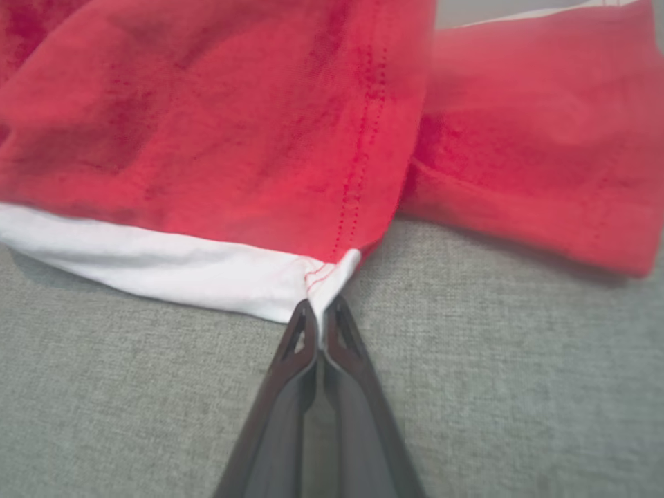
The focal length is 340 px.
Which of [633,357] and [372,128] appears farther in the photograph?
[372,128]

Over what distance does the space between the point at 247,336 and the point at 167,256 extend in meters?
0.041

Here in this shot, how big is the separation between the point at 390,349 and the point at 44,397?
13.2cm

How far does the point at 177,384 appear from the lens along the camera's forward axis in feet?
0.348

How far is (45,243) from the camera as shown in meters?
0.124

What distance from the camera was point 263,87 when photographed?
4.18 inches

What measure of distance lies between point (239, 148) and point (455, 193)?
69 millimetres

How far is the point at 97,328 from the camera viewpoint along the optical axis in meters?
0.131

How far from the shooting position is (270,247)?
4.44 inches

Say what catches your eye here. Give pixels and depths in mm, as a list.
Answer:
- shorts (205, 118): 111 mm

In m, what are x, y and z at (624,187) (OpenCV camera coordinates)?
(0.080, -0.017, 0.096)

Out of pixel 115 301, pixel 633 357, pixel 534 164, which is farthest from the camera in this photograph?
pixel 115 301

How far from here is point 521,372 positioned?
0.082 metres

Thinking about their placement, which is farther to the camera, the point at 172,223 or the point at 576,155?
the point at 172,223

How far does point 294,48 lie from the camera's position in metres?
0.103

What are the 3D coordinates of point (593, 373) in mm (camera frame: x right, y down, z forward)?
(60, 29, 78)

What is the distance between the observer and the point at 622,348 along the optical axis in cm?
7.9

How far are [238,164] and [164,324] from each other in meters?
0.064
